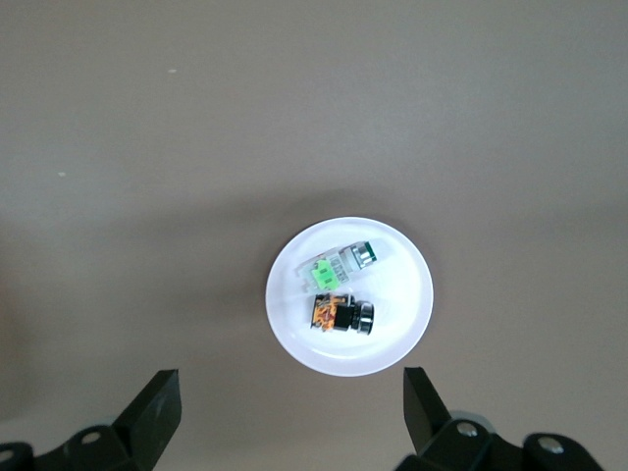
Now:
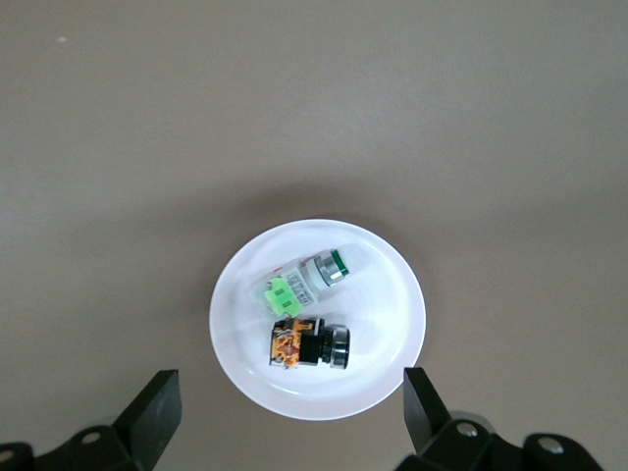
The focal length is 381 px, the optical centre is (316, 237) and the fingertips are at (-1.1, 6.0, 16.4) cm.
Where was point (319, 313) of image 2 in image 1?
[350, 291]
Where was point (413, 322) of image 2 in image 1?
[423, 302]
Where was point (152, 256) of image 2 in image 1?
[223, 241]
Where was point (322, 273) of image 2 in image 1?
[357, 258]
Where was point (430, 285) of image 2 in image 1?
[438, 273]
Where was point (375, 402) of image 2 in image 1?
[391, 363]
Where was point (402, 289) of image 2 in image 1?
[416, 276]
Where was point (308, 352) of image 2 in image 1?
[341, 319]
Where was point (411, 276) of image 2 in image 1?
[424, 265]
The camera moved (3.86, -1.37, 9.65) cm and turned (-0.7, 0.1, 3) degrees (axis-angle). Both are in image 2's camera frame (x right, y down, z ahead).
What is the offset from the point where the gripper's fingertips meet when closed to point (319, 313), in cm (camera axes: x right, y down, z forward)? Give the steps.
Match in image 1: (350, 291)
Lens distortion: small
With the camera's turn undone = (350, 291) rotated by (0.7, -0.1, -3) degrees = (352, 284)
Shift in x = 352 - 319 = 33 px
Pixels from centre = 352 - 316 = 36 px
Depth = (focal length · move right - pixels from centre · move ahead) / shift = (381 · 3.86 - 36 · 9.65) / 33 = (1470.66 - 347.4) / 33 = 1123.26 / 33 = 34.0 cm
Right of the camera = (x - centre x) · depth / focal length = (319 - 316) · 34.0 / 381 = 0.3 cm
Down from the camera = (y - centre y) · depth / focal length = (313 - 237) · 34.0 / 381 = 6.8 cm
Offset = (right, down, depth) - fingertips = (0.3, 6.8, 34.0) - (-1.1, 6.0, 16.4) = (1.4, 0.8, 17.6) cm
Between the fingers? no
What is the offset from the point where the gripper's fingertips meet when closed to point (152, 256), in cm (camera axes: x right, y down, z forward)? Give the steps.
Match in image 1: (223, 241)
Lens distortion: small
With the camera's turn undone = (223, 241) rotated by (0.7, -0.1, -3) degrees = (223, 241)
Shift in x = 223 - 152 = 71 px
Pixels from centre = 223 - 316 = -93 px
Depth = (focal length · move right - pixels from centre · move ahead) / shift = (381 · 3.86 - (-93) · 9.65) / 71 = (1470.66 - (-897.45)) / 71 = 2368.11 / 71 = 33.4 cm
Right of the camera = (x - centre x) · depth / focal length = (152 - 316) · 33.4 / 381 = -14.4 cm
Down from the camera = (y - centre y) · depth / focal length = (256 - 237) · 33.4 / 381 = 1.7 cm
Offset = (right, down, depth) - fingertips = (-14.4, 1.7, 33.4) - (-1.1, 6.0, 16.4) = (-13.3, -4.3, 17.0) cm
Between the fingers? no
